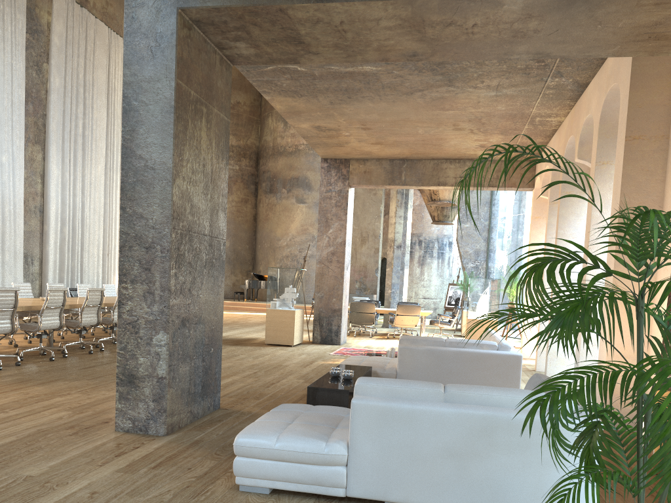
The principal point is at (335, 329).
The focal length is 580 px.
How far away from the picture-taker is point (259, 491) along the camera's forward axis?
3431mm

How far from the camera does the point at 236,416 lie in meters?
5.35

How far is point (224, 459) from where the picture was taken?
4.04 meters

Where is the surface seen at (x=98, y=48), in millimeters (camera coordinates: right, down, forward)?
(-6988, -8299, 16987)

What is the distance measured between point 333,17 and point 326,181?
301 inches

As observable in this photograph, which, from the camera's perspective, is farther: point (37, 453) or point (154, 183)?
point (154, 183)

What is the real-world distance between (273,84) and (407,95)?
5.90ft

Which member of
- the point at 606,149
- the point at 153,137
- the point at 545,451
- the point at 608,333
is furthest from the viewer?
the point at 606,149

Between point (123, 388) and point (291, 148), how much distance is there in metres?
22.7

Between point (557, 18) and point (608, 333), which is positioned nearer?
point (557, 18)

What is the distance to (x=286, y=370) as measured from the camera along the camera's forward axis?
27.2 ft

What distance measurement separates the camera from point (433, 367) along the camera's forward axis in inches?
253

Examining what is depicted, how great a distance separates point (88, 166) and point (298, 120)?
33.7 feet

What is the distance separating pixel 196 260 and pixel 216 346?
3.08 feet

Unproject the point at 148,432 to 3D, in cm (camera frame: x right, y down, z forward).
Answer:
(-149, 82, 458)

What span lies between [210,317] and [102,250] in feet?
46.7

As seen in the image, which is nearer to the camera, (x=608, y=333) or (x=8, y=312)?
(x=608, y=333)

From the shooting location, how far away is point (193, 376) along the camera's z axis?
16.4 feet

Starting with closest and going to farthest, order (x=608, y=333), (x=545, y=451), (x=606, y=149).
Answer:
(x=545, y=451), (x=608, y=333), (x=606, y=149)

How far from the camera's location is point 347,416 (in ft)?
12.9

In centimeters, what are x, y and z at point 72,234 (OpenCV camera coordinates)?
(-749, -271, 1640)

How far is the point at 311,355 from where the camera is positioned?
1018 cm

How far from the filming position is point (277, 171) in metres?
26.0
